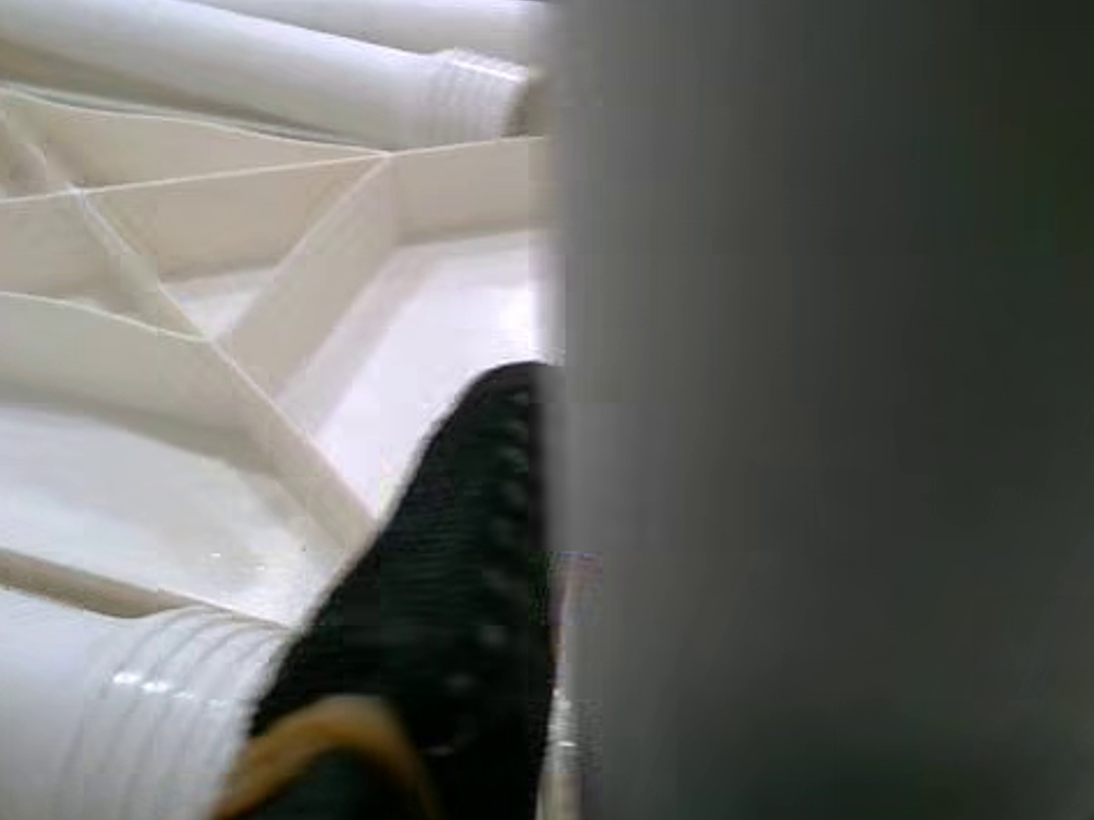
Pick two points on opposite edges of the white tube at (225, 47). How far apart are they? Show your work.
Real span ≈ 3.2 cm
Edges: (215, 98), (232, 12)
Span in pixels = √((232 − 215)² + (98 − 12)²) = 88 px
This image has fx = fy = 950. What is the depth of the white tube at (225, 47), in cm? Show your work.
Depth = focal length × real span / span in pixels = 950 × 3.2 / 88 = 34.5 cm
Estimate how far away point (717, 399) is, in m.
0.050
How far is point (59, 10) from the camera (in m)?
0.355
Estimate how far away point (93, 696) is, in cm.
15.0
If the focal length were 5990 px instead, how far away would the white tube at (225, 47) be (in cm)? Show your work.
Depth = focal length × real span / span in pixels = 5990 × 3.2 / 88 = 217.8 cm
